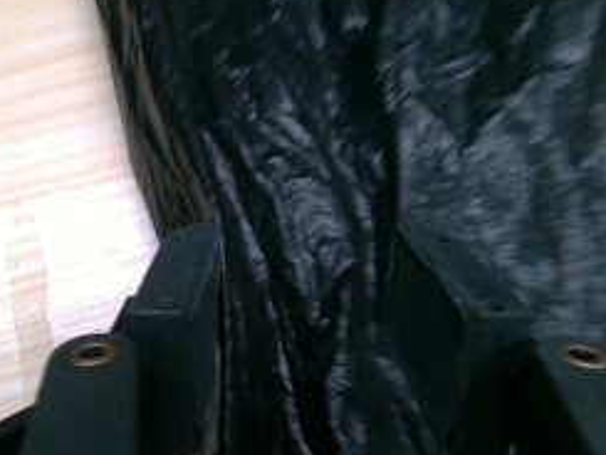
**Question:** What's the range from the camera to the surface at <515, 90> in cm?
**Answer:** About 18 centimeters.

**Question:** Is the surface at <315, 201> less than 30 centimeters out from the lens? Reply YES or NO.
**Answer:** YES.

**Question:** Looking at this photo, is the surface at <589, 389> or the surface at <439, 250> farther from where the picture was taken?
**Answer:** The surface at <439, 250>.

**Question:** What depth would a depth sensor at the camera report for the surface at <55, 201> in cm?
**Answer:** About 16 centimeters.

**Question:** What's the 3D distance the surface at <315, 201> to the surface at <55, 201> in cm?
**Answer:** About 8 centimeters.

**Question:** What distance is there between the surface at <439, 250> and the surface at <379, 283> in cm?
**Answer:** About 6 centimeters.

